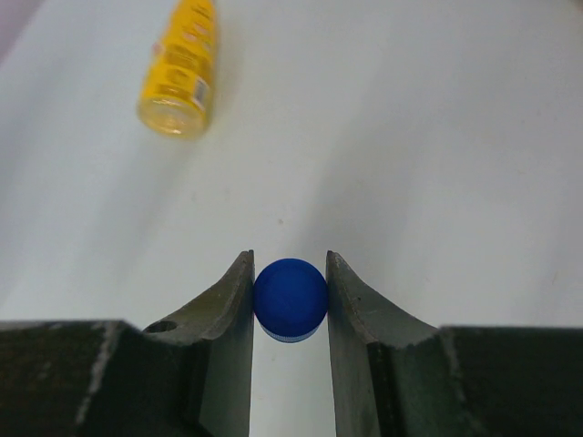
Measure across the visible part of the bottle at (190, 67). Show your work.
Physical size ~ 6.5 cm
Opposite edges: (152, 64), (213, 70)
Size in pixels = sqrt((213 - 152)**2 + (70 - 64)**2) = 61 px
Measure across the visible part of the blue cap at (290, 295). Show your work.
Physical size ~ 3.1 cm
Opposite edges: (290, 259), (290, 341)
Size in pixels = 341 - 259 = 82 px
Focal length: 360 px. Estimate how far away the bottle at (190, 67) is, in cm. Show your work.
Depth = focal length * physical size / size in pixels = 360 * 6.5 / 61 = 38.4 cm
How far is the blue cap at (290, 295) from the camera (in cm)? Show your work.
Depth = focal length * physical size / size in pixels = 360 * 3.1 / 82 = 13.6 cm
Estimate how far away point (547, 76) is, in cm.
31.5
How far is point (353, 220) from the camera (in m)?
0.325
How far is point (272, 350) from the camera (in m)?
0.310
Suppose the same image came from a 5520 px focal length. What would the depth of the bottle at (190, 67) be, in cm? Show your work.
Depth = focal length * physical size / size in pixels = 5520 * 6.5 / 61 = 588.2 cm
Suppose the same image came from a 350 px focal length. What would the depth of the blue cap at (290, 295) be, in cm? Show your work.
Depth = focal length * physical size / size in pixels = 350 * 3.1 / 82 = 13.2 cm
